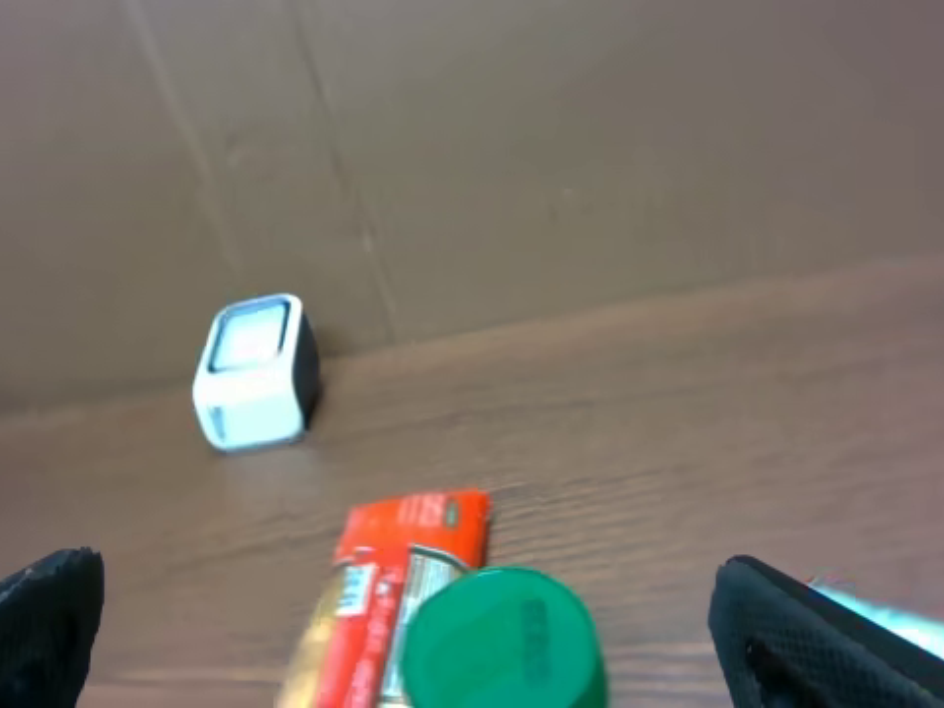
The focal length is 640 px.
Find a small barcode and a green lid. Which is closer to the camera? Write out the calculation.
Small barcode: pixel (351, 606), depth: about 28.7 cm
Green lid: pixel (500, 649), depth: about 19.9 cm
Compare the depths: 19.9 < 28.7
Closer: green lid
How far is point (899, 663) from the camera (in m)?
0.062
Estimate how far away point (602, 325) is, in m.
0.565
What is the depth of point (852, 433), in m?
0.359
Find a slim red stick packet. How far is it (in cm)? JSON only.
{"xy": [412, 539], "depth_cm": 32.3}
